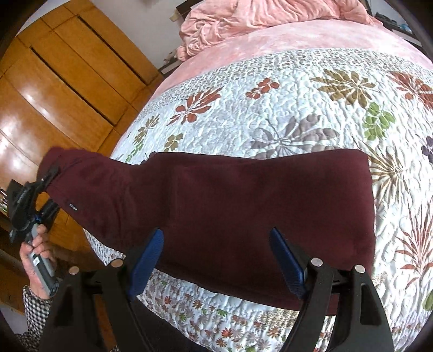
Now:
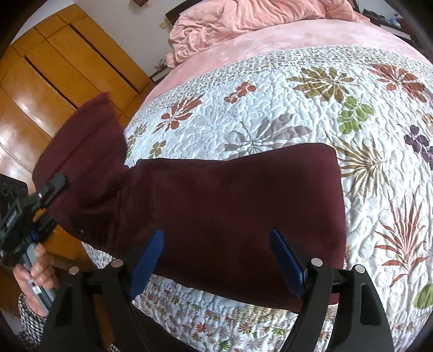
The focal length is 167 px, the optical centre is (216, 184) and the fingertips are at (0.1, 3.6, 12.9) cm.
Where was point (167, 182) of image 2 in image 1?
[187, 178]
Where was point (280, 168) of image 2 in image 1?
[318, 172]
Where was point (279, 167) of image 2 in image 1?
[318, 171]
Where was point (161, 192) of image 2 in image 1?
[181, 189]
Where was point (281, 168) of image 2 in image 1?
[319, 172]
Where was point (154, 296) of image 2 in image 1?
[172, 300]
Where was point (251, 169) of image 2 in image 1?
[286, 170]
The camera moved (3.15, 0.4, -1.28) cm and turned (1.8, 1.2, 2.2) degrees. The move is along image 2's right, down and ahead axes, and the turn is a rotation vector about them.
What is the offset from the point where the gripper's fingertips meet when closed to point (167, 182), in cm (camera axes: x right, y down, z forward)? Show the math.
Same point in image 1: (187, 178)
Lens distortion: too large to triangulate
Estimated depth ≈ 21.6 cm
Right of the camera ≈ -6.6 cm
Down from the camera ≈ -0.2 cm
Offset = (right, down, depth) - fingertips = (-6.6, -0.2, 21.6) - (0.1, 3.6, 12.9) = (-6.7, -3.8, 8.7) cm
Would the fingertips close on that exact spot? no
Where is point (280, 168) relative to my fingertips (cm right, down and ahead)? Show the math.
Same point in image 1: (318, 172)
Lens distortion: too large to triangulate
Estimated depth ≈ 15.0 cm
Right of the camera ≈ 6.1 cm
Down from the camera ≈ -1.6 cm
Offset = (right, down, depth) - fingertips = (6.1, -1.6, 15.0) - (0.1, 3.6, 12.9) = (6.0, -5.2, 2.1) cm
Would the fingertips close on that exact spot? no
